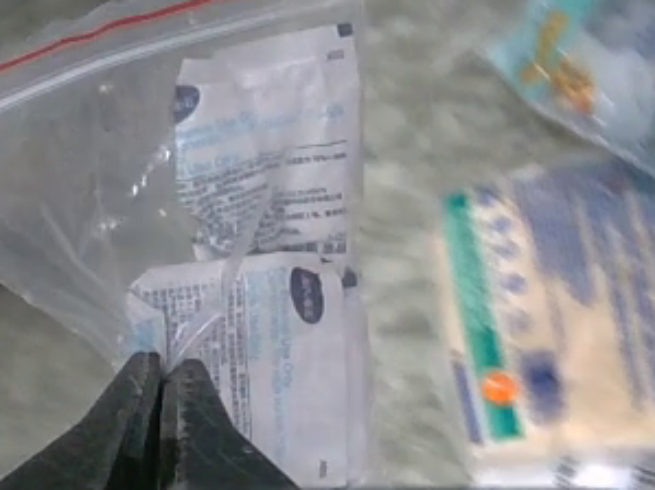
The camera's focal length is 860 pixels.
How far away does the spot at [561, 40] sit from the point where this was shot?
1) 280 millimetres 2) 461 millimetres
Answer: 1
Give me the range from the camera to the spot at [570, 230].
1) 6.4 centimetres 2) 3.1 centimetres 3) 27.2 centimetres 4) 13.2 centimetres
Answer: 3
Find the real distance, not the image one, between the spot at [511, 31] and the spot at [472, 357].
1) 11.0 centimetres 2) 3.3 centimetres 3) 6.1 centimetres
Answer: 1
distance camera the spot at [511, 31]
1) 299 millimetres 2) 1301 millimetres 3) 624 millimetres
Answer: 1
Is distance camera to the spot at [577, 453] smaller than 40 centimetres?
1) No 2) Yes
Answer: 2
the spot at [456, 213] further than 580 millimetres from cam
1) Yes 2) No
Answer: 2
